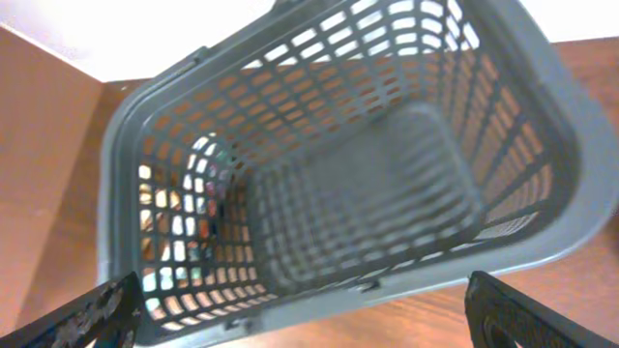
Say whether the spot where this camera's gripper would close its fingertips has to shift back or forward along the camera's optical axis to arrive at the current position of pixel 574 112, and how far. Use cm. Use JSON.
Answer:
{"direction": "forward", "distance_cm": 9.1}

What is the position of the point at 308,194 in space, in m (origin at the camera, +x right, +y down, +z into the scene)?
(0.002, 0.036, 0.528)

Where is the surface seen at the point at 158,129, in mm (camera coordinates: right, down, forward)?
(-197, -58, 414)

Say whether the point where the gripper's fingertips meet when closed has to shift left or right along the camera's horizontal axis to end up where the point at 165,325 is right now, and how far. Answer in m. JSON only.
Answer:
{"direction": "left", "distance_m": 0.143}

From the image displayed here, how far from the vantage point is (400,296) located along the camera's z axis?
7.99 inches

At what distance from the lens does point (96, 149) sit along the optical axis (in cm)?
88.4

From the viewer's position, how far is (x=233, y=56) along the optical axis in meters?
0.35

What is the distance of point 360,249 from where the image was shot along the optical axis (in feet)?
1.53

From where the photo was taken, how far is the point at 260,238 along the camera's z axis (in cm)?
54.0

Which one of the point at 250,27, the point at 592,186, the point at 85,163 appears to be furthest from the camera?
the point at 85,163

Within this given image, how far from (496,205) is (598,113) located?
0.25 m

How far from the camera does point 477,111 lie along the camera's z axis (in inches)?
12.78

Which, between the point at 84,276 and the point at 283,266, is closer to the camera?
the point at 283,266

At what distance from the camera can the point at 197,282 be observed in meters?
0.41

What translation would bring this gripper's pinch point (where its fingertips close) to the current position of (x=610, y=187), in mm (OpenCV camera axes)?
(167, -27, 76)

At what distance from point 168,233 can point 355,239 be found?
0.858 feet

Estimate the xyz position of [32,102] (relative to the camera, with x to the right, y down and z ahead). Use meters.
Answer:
(-0.717, -0.184, 0.812)

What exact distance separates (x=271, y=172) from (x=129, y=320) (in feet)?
1.61

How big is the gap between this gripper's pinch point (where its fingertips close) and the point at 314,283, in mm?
410

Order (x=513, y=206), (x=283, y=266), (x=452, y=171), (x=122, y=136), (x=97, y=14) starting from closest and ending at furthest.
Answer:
(x=513, y=206) < (x=122, y=136) < (x=452, y=171) < (x=283, y=266) < (x=97, y=14)

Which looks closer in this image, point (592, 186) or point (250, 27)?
point (592, 186)

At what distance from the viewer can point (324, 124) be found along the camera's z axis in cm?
50.4

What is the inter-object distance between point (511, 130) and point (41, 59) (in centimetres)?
106.9

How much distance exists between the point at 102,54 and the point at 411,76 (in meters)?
0.78

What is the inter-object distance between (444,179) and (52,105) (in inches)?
39.38

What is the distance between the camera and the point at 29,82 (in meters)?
0.80

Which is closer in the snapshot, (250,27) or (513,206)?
(513,206)
